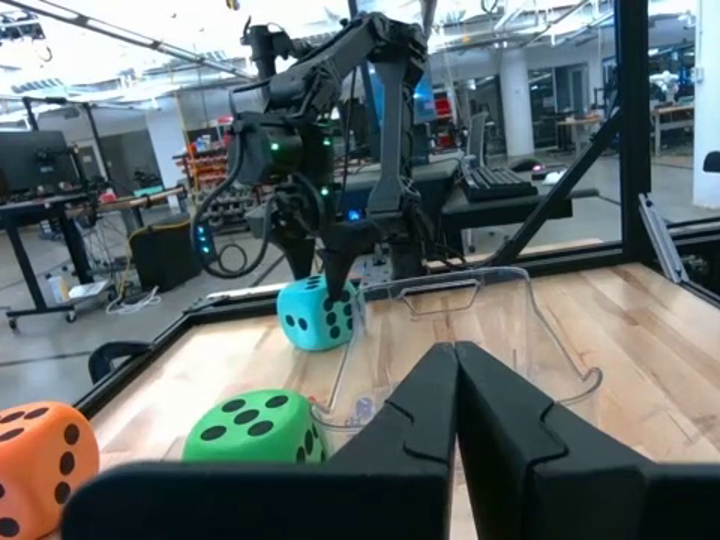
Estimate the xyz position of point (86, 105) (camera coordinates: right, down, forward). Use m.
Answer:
(-2.798, -1.693, 5.300)

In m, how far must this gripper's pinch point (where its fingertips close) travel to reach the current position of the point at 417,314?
0.584

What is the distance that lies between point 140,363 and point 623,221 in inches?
28.59

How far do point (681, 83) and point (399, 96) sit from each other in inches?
197.50

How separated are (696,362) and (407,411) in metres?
0.480

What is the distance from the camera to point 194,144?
5.272 metres

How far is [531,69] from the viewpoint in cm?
454.2

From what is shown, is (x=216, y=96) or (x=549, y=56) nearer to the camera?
(x=549, y=56)

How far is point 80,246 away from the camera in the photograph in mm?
4481

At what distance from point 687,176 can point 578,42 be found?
1.640m

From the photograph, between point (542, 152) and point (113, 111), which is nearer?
point (542, 152)

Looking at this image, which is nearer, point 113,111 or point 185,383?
point 185,383

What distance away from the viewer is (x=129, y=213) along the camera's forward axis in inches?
200.42

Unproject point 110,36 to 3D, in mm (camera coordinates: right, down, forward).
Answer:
(-2445, -2304, 5055)

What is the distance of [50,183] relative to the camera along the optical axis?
4.096 meters

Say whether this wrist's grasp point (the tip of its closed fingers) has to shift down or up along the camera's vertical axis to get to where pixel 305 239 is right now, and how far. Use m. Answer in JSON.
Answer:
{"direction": "up", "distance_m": 0.061}

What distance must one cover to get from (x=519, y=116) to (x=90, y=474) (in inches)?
192.95

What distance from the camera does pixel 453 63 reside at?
14.970 feet

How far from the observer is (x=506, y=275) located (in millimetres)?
570

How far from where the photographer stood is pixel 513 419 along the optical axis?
0.067m

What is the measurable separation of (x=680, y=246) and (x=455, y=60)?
14.246ft

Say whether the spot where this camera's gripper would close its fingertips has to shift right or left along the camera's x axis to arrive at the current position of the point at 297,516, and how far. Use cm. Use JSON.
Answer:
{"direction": "left", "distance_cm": 2.6}

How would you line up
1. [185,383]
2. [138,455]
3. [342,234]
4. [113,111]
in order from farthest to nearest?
[113,111] → [185,383] → [342,234] → [138,455]

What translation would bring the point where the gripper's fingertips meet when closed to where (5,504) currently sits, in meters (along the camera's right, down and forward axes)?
(-0.271, 0.146, 0.260)

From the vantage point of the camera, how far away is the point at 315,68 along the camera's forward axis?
576mm

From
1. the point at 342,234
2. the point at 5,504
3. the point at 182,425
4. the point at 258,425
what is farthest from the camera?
the point at 342,234

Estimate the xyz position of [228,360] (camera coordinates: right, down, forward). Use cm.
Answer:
(-16.9, 11.9, 65.4)
